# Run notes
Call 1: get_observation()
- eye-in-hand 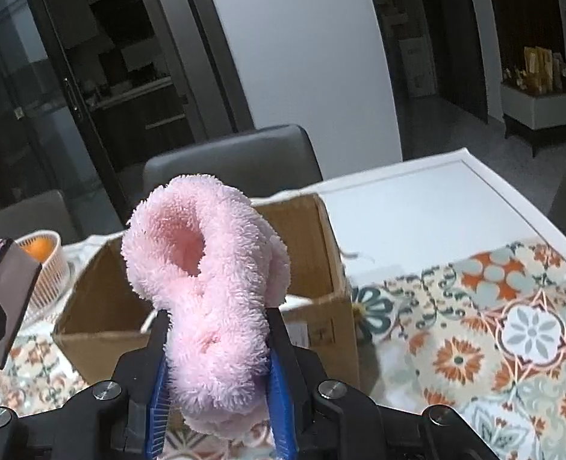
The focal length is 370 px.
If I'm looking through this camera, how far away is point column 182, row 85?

62.2 inches

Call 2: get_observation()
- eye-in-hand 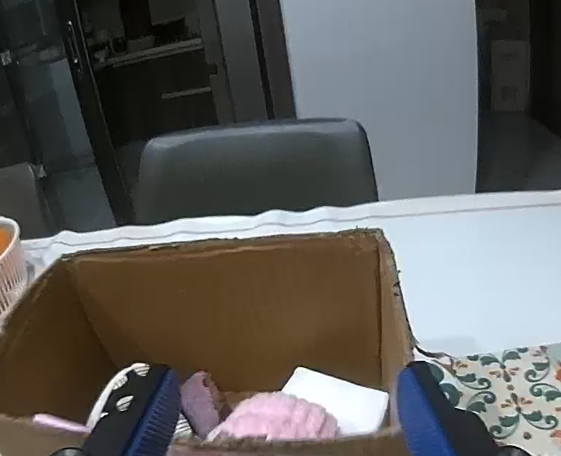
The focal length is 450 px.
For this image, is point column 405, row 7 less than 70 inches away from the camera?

yes

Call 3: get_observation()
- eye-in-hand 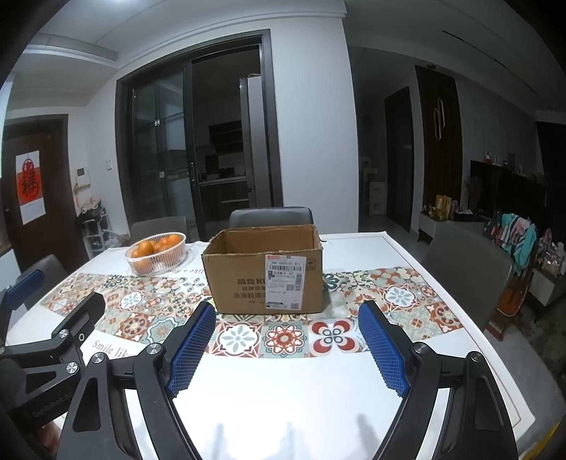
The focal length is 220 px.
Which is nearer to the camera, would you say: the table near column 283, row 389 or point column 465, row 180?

the table near column 283, row 389

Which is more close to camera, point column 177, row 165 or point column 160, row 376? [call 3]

point column 160, row 376

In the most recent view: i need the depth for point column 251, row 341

15.1 inches

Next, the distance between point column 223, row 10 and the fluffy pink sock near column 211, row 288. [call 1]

54.7 inches

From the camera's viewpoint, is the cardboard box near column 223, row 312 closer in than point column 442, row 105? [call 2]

yes

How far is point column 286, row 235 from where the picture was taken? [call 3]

21.0 inches

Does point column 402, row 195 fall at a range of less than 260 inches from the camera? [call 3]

yes

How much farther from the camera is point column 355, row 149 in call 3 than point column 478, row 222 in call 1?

38.8 inches

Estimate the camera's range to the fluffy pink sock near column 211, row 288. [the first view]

4.1 inches

